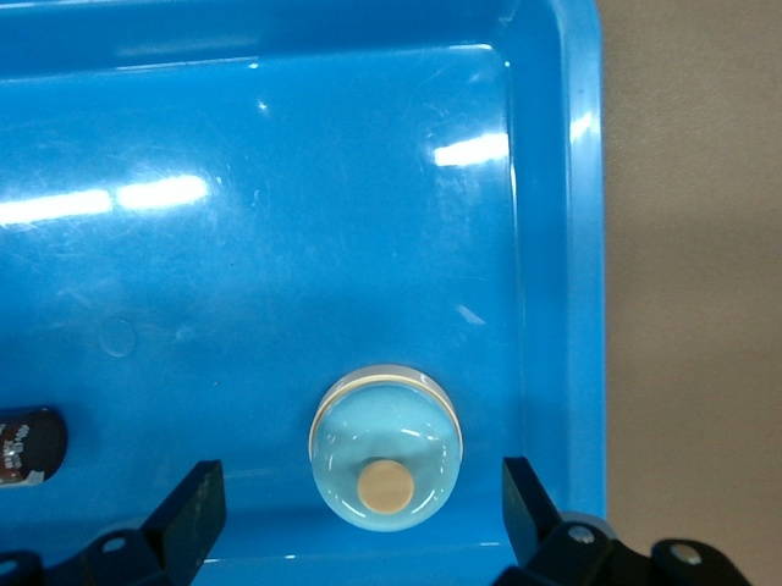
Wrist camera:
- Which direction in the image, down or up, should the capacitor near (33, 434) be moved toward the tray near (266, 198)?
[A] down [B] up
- [B] up
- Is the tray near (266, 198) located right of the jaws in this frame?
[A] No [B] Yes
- [A] No
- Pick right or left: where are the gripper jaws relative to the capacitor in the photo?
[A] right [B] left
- [A] right
